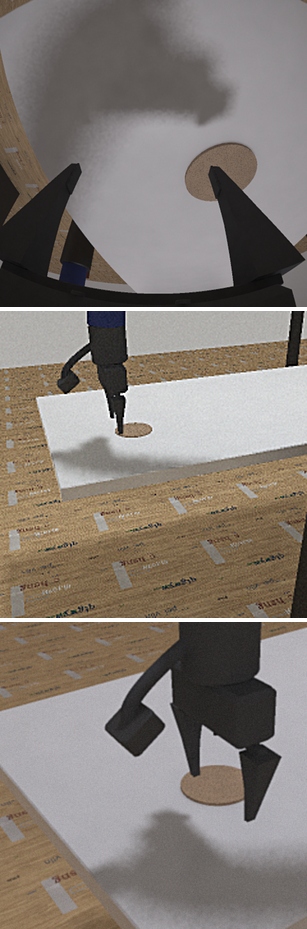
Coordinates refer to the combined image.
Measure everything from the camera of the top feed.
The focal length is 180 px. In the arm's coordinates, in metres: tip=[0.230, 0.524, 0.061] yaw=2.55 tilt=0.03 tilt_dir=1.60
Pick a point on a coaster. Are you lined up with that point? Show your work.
Coaster: pixel (228, 160)
Spot straight below the gripper: (145, 133)
Gap right in the picture: about 0.087 m
Gap up in the picture: about -0.028 m
Picture right, in the arm's axes = (cos(yaw), sin(yaw)) = (cos(2.55), sin(2.55)) = (-0.830, 0.558)
Picture up, in the arm's axes = (-sin(yaw), cos(yaw)) = (-0.558, -0.830)
Move = gap right * picture right + gap up * picture up = 0.087 * (-0.830, 0.558) + (-0.028) * (-0.558, -0.830) = (-0.057, 0.072) m
New position = tip + move = (0.230, 0.524) + (-0.057, 0.072) = (0.173, 0.596) m
Length of the move = sqrt((-0.057)^2 + 0.072^2) = 0.092 m
Lined up (within 0.02 m)? 0.092 >= 0.02, so no
